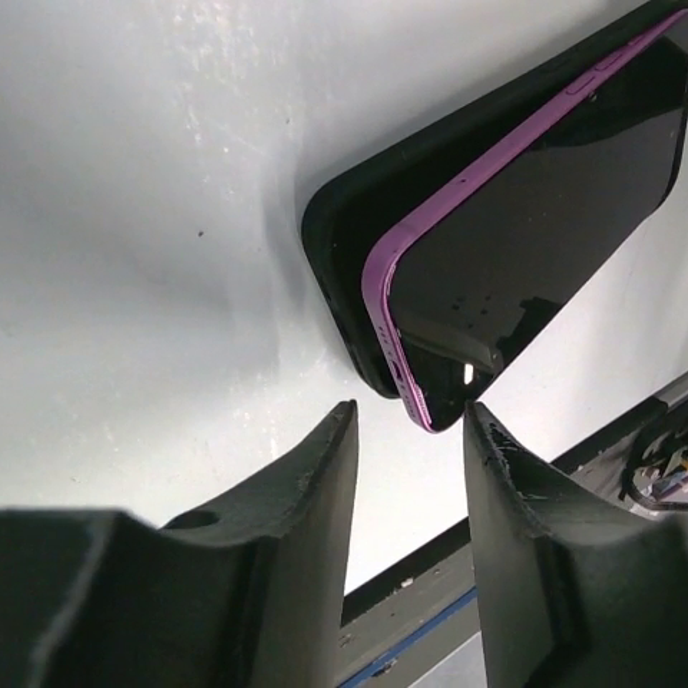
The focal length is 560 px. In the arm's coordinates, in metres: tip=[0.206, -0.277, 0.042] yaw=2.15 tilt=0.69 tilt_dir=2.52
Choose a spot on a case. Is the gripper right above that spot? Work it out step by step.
Case: pixel (338, 251)
Going straight down, the gripper lands at: (366, 375)
Error right in the picture ≈ -0.003 m
Error up in the picture ≈ 0.040 m
Picture right, in the arm's axes = (cos(yaw), sin(yaw)) = (cos(2.15), sin(2.15)) = (-0.547, 0.837)
Picture up, in the arm's axes = (-sin(yaw), cos(yaw)) = (-0.837, -0.547)
Move = error right × picture right + error up × picture up = -0.003 × (-0.547, 0.837) + 0.040 × (-0.837, -0.547) = (-0.032, -0.024) m
Target = tip + move = (0.206, -0.277) + (-0.032, -0.024) = (0.174, -0.301) m
Distance to move = √((-0.032)² + (-0.024)²) = 0.040 m
Lined up (within 0.02 m)? 0.040 ≥ 0.02, so no
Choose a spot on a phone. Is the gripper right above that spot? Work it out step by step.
Phone: pixel (541, 244)
Going straight down, the gripper lands at: (366, 375)
Error right in the picture ≈ 0.059 m
Error up in the picture ≈ 0.027 m
Picture right, in the arm's axes = (cos(yaw), sin(yaw)) = (cos(2.15), sin(2.15)) = (-0.547, 0.837)
Picture up, in the arm's axes = (-sin(yaw), cos(yaw)) = (-0.837, -0.547)
Move = error right × picture right + error up × picture up = 0.059 × (-0.547, 0.837) + 0.027 × (-0.837, -0.547) = (-0.055, 0.035) m
Target = tip + move = (0.206, -0.277) + (-0.055, 0.035) = (0.151, -0.242) m
Distance to move = √((-0.055)² + 0.035²) = 0.065 m
Lined up (within 0.02 m)? 0.065 ≥ 0.02, so no
